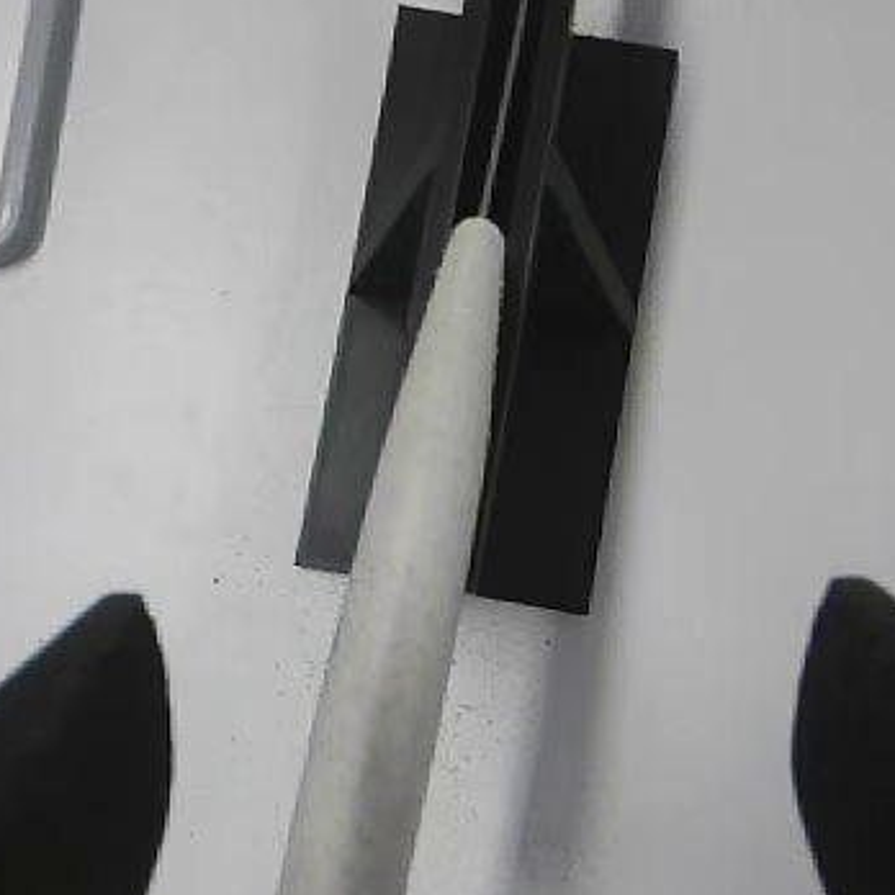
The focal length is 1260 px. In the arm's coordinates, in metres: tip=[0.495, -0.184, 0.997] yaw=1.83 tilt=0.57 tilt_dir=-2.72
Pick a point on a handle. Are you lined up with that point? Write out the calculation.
Handle: at (399, 628)
Spot straight below the gripper: (564, 627)
Error right in the image ~ -0.020 m
Error up in the image ~ 0.004 m
Image right, in the arm's axes = (cos(yaw), sin(yaw)) = (cos(1.83), sin(1.83)) = (-0.256, 0.967)
Image up, in the arm's axes = (-sin(yaw), cos(yaw)) = (-0.967, -0.256)
Move = error right * image right + error up * image up = -0.020 * (-0.256, 0.967) + 0.004 * (-0.967, -0.256) = (0.001, -0.020) m
New position = tip + move = (0.495, -0.184) + (0.001, -0.020) = (0.496, -0.204) m
Length of the move = sqrt(0.001**2 + (-0.020)**2) = 0.02002 m
Lined up (within 0.02 m)? 0.02002 >= 0.02, so no
